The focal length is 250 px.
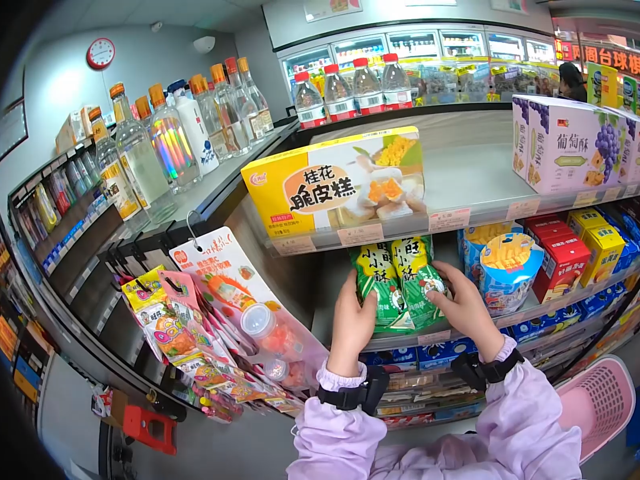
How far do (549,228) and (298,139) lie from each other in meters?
0.526

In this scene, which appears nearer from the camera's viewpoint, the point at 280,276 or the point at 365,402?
the point at 365,402

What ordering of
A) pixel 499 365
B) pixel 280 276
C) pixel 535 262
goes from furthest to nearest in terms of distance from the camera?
1. pixel 280 276
2. pixel 535 262
3. pixel 499 365

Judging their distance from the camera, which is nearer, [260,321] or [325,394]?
[260,321]

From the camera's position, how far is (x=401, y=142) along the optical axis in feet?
0.761

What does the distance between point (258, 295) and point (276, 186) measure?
0.129m

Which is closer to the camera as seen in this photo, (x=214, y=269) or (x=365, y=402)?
(x=214, y=269)

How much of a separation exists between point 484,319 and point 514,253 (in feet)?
0.431

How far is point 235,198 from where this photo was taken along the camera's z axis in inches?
10.81

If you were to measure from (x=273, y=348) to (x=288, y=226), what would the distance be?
0.156m

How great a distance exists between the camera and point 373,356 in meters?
0.472

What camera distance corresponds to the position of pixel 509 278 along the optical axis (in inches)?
10.74

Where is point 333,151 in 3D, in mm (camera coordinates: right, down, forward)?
(13, -96, 254)

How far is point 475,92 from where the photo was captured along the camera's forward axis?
51.4cm

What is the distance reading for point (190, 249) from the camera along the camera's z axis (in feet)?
0.801

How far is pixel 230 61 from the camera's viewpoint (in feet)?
1.628

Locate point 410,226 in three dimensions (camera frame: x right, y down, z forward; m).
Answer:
(0.111, -0.017, 0.289)

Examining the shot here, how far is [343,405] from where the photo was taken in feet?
0.887

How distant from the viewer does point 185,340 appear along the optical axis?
1.026 ft

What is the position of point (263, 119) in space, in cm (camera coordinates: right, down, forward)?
(-17.4, -34.6, 64.7)

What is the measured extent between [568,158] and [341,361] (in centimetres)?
41.2

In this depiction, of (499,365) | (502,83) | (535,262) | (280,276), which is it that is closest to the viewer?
(499,365)

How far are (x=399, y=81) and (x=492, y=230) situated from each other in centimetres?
35.0
